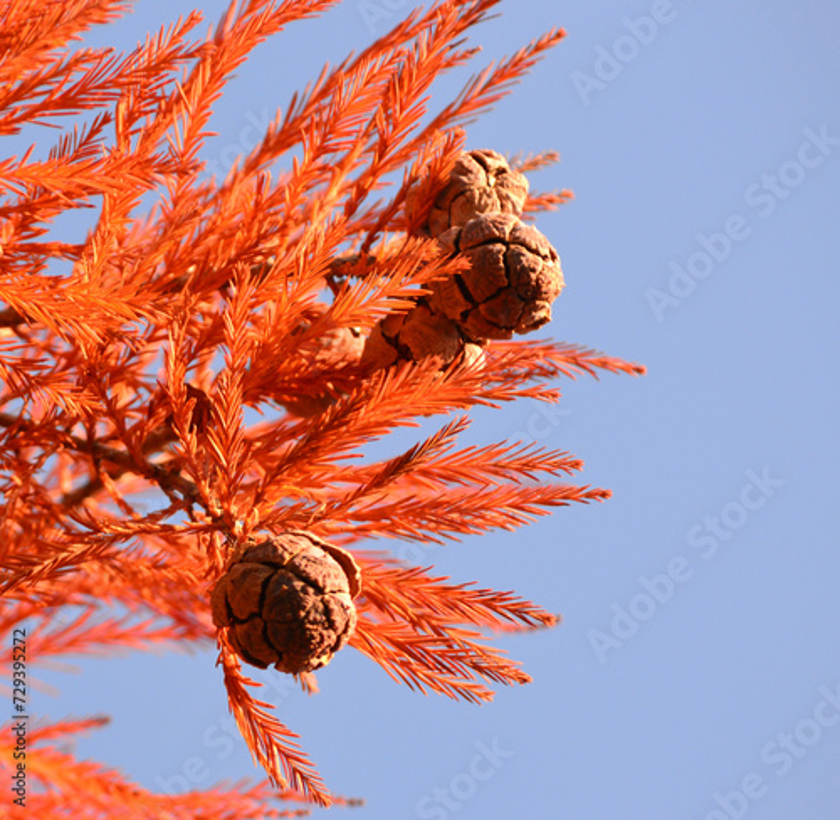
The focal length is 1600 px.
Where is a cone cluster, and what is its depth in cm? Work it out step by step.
Pixel: (489, 274)
Opposite edges: (435, 355), (516, 172)
Size in the image = sqrt((516 - 435)**2 + (355 - 172)**2) = 200 px
Real size ~ 3.9 cm
Depth = focal length * real size / size in the image = 1600 * 3.9 / 200 = 31.2 cm
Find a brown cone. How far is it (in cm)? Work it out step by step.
Pixel: (288, 602)
Opposite edges: (217, 625), (358, 572)
Size in the image = sqrt((358 - 217)**2 + (625 - 572)**2) = 151 px
Real size ~ 2.6 cm
Depth = focal length * real size / size in the image = 1600 * 2.6 / 151 = 27.5 cm
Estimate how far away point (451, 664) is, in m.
0.291
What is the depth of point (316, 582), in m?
0.273
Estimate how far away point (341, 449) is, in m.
0.291
